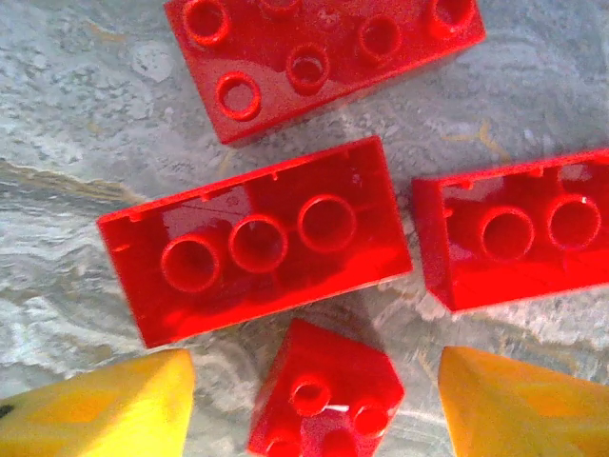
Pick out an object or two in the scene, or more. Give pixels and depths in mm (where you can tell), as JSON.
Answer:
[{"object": "table", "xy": [76, 125], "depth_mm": 99}, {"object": "small red lego", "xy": [325, 386]}]

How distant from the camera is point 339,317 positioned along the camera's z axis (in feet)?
0.362

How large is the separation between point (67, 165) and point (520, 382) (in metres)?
0.120

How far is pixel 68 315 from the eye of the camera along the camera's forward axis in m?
0.107

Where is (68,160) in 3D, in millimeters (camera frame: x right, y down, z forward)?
(-65, -19, 101)

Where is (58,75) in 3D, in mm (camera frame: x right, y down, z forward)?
(-66, -40, 97)

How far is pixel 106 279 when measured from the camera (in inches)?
4.18

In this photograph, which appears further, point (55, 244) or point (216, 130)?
point (55, 244)

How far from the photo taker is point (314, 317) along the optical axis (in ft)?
0.361

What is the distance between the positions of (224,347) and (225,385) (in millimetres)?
12

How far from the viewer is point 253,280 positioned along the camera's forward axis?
9.3 cm

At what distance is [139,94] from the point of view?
99 millimetres

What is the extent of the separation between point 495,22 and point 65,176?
4.86 inches

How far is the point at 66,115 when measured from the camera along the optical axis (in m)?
0.099

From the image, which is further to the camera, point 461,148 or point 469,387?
point 461,148

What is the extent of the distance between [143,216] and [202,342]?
0.045 m

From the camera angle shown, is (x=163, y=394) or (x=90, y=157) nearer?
(x=163, y=394)

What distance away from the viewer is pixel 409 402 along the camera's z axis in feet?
0.379
